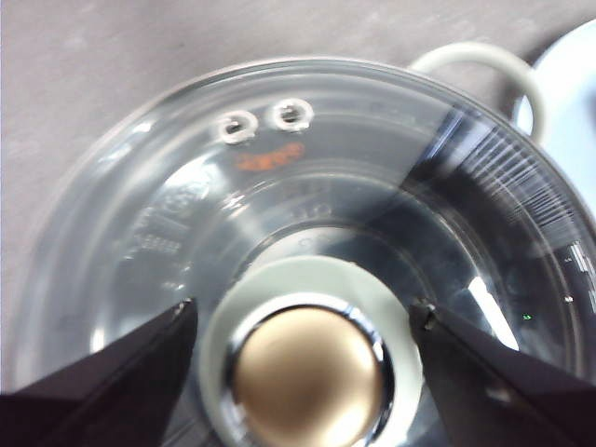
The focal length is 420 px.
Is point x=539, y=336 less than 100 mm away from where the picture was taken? no
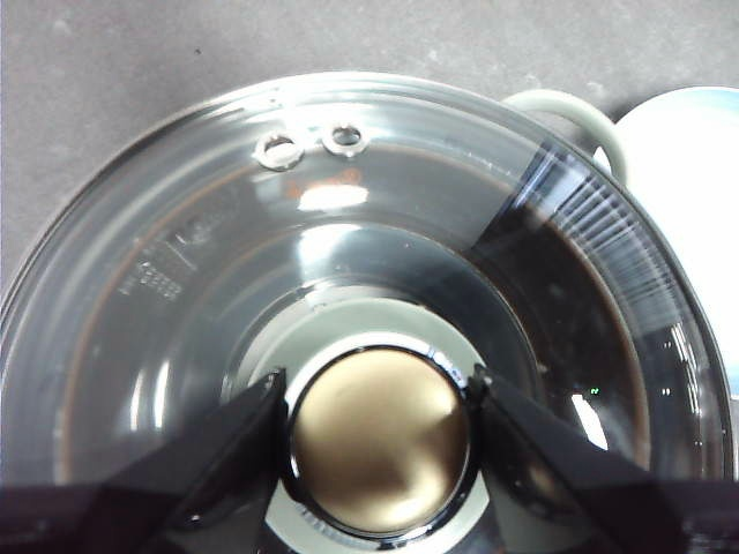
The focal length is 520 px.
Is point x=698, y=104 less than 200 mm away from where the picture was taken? no
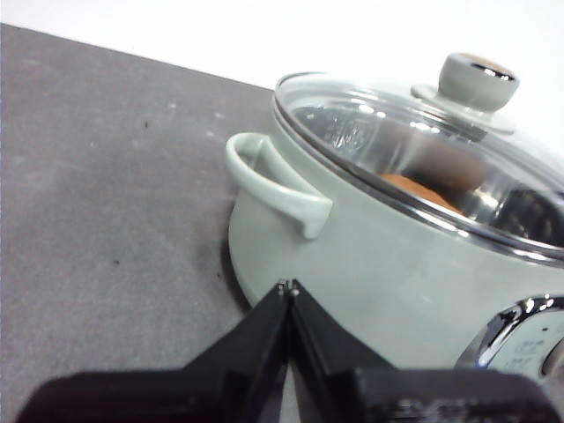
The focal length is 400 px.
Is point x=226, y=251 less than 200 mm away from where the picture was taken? no
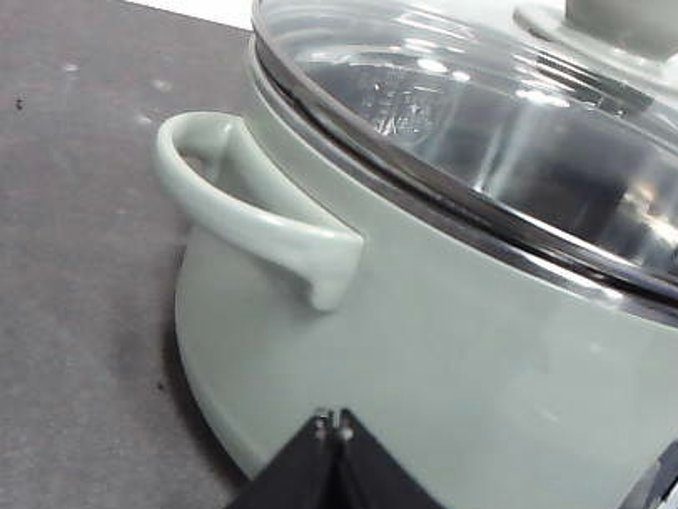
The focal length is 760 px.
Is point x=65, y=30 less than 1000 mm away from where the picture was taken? yes
